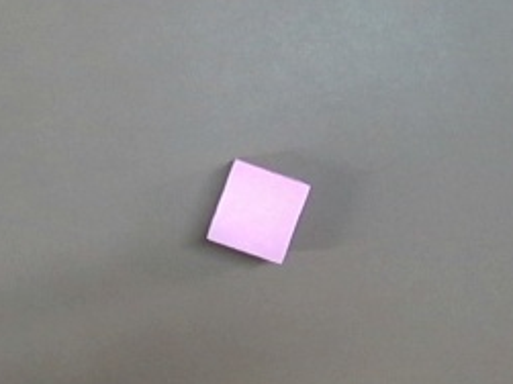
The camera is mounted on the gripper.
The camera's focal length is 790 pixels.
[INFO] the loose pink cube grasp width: 5.9 cm.
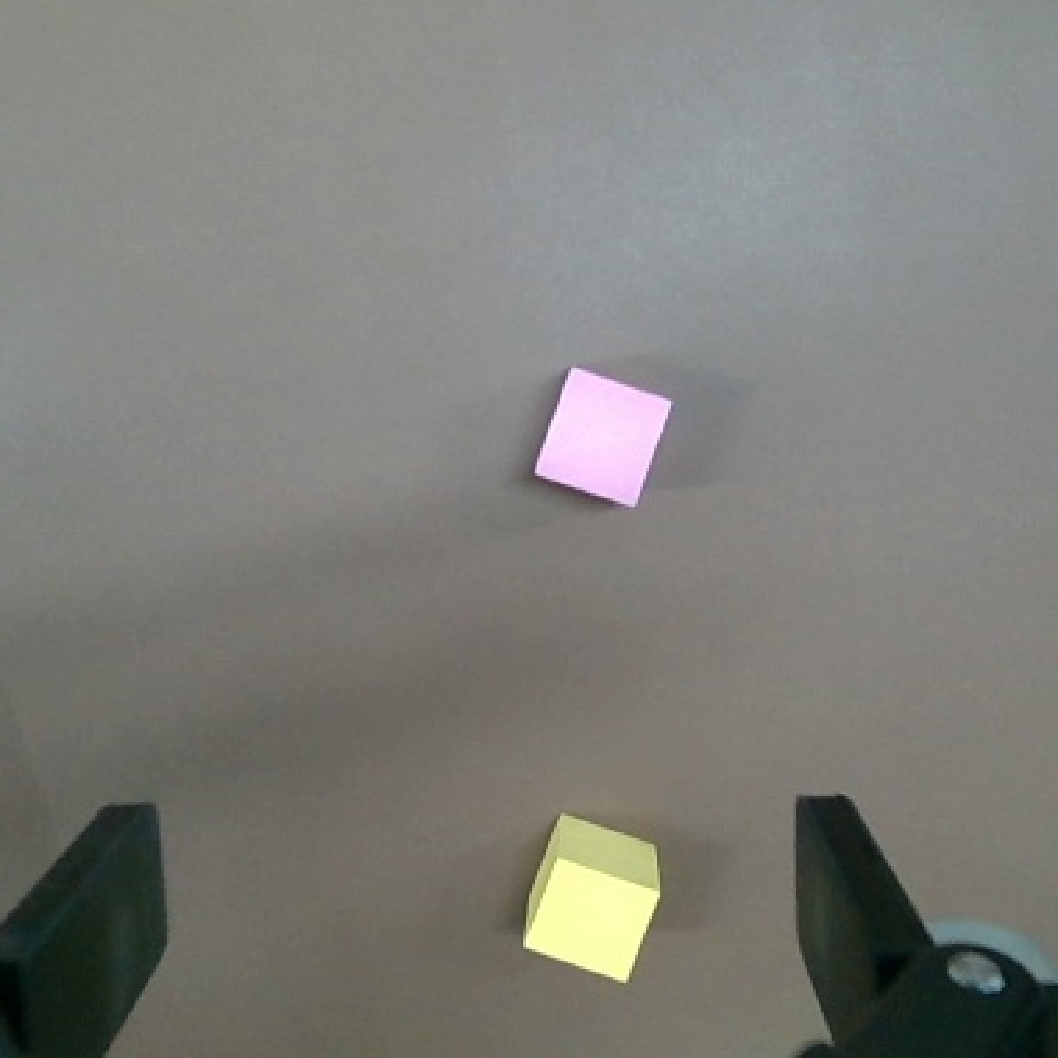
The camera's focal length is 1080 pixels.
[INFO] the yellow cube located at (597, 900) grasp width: 7.1 cm.
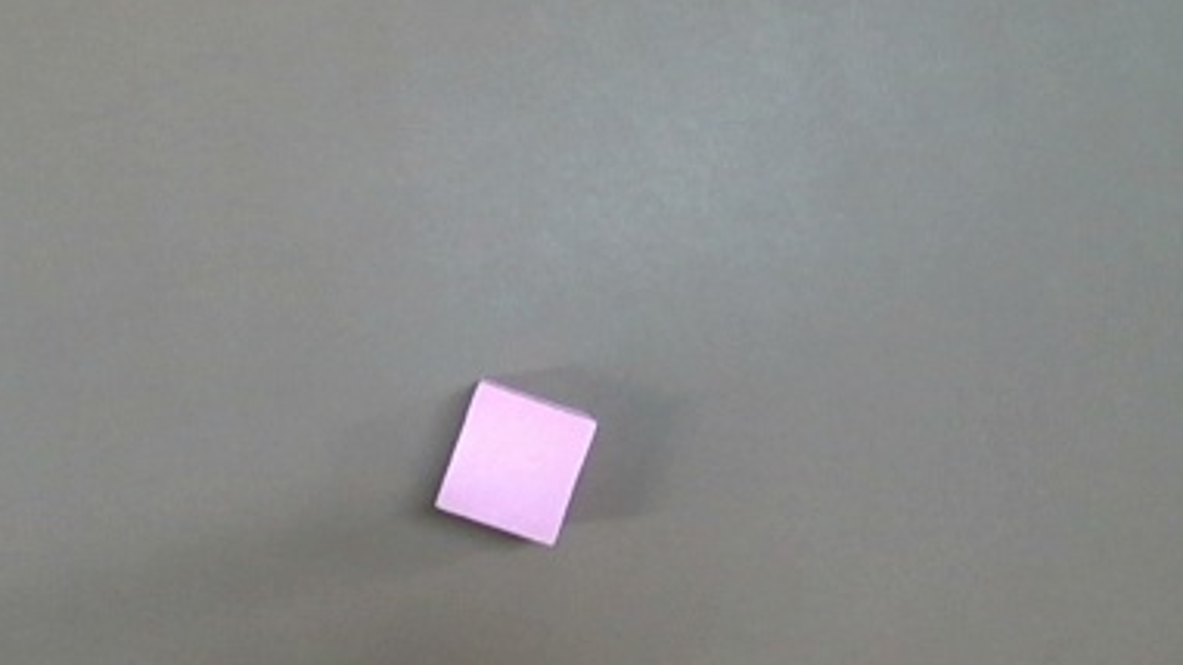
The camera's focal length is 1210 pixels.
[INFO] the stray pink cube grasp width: 5.9 cm.
